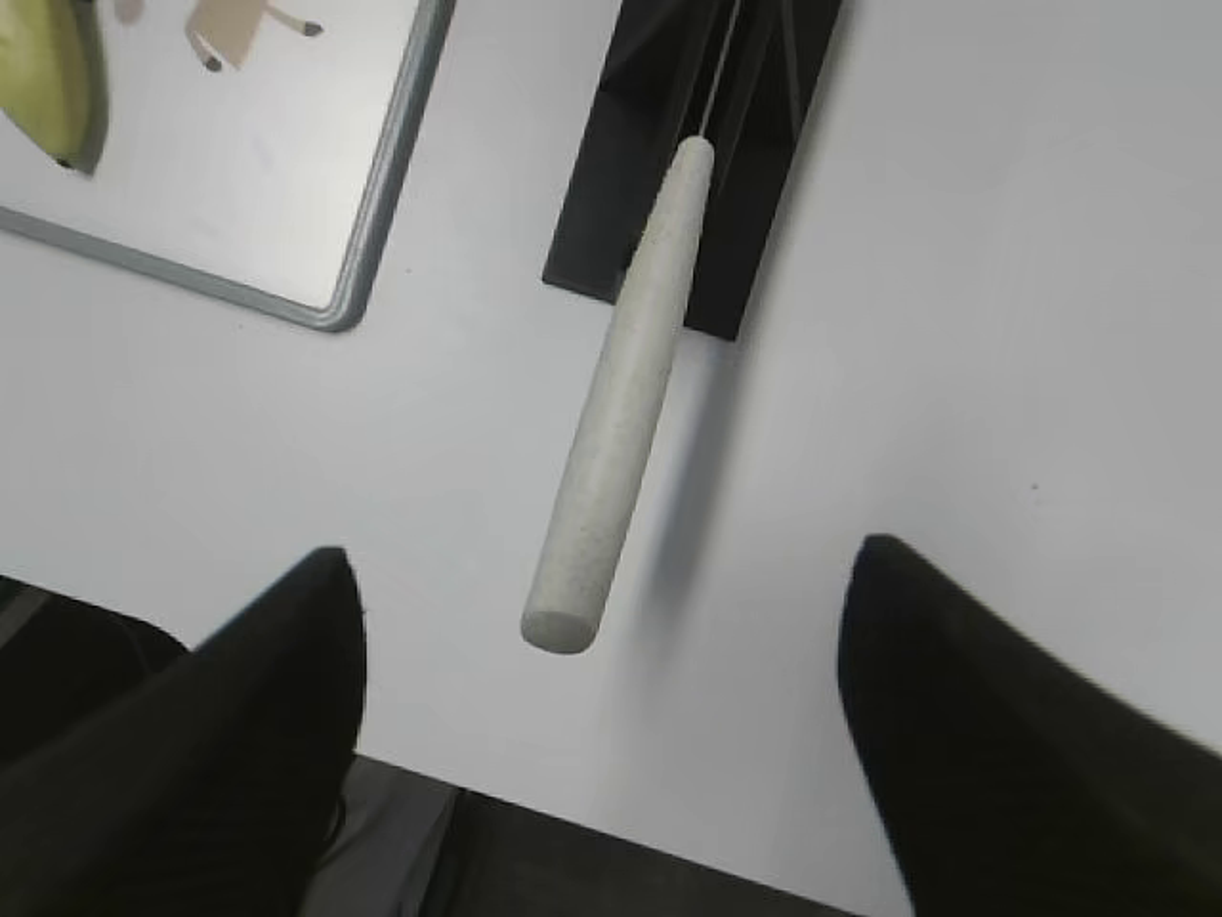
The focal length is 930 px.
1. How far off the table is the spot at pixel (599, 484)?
It's 146mm up.
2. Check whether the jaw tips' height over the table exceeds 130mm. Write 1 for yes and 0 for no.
1
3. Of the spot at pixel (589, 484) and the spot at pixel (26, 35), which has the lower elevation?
It's the spot at pixel (26, 35).
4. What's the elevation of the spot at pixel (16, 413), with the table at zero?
It's 0mm up.
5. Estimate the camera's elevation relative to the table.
It's 360mm up.
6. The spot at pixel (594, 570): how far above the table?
Its height is 145mm.
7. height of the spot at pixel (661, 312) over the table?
It's 140mm up.
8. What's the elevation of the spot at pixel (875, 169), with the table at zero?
Its height is 0mm.
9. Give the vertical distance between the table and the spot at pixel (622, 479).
Its height is 143mm.
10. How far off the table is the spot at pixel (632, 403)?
Its height is 143mm.
